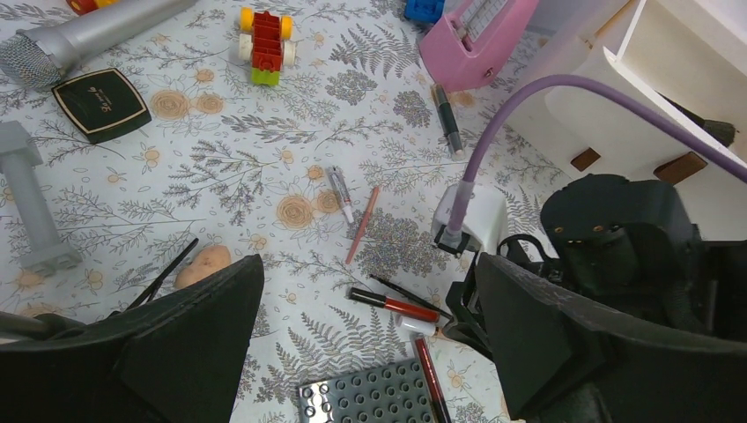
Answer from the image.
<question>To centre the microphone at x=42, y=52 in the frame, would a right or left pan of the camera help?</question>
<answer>Left.</answer>
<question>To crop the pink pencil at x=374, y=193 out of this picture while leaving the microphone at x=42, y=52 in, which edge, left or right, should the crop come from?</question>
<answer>Right.</answer>
